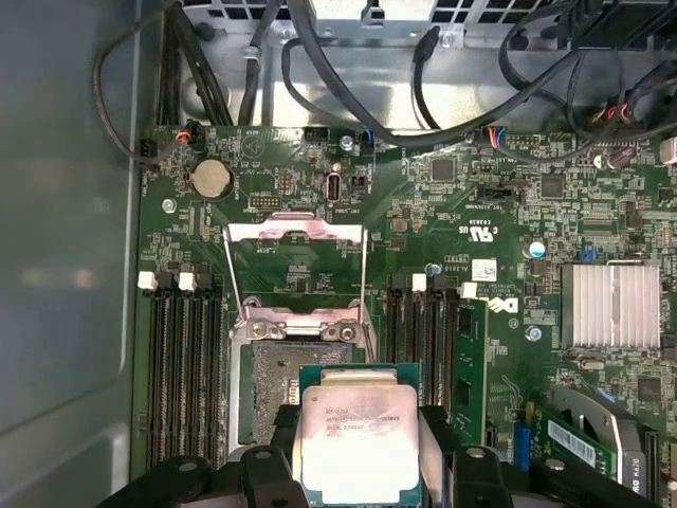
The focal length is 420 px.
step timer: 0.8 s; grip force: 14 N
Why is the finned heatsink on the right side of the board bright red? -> It isn't red; it's silver.
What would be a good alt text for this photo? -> A robot gripper holds a processor over an open socket on a green circuit board inside a computer.
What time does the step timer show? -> 0.8 s
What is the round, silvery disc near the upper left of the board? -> A coin cell battery
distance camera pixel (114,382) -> 20.9cm.
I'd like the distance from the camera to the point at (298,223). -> 22.1cm.
